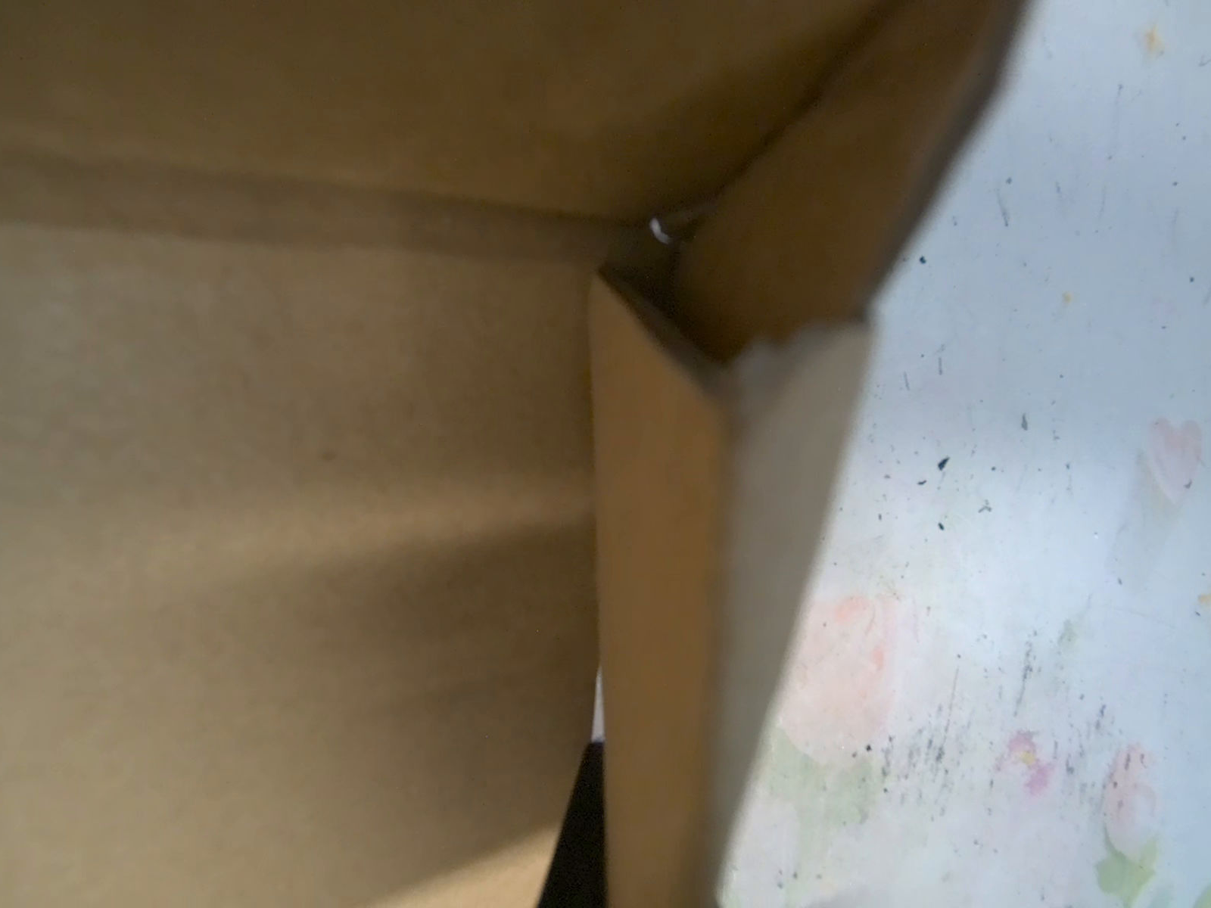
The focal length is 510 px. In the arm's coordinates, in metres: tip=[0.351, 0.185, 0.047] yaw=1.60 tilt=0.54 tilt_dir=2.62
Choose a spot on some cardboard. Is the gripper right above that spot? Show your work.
Cardboard: pixel (247, 234)
Going straight down, the gripper lands at: (582, 696)
Gap right in the image: about -0.060 m
Gap up in the image: about 0.083 m
Image right, in the arm's axes = (cos(yaw), sin(yaw)) = (cos(1.60), sin(1.60)) = (-0.029, 1.000)
Image up, in the arm's axes = (-sin(yaw), cos(yaw)) = (-1.000, -0.029)
Move = gap right * image right + gap up * image up = -0.060 * (-0.029, 1.000) + 0.083 * (-1.000, -0.029) = (-0.081, -0.062) m
Target = tip + move = (0.351, 0.185) + (-0.081, -0.062) = (0.270, 0.123) m
Length of the move = sqrt((-0.081)^2 + (-0.062)^2) = 0.102 m
Lined up (within 0.02 m)? 0.102 >= 0.02, so no
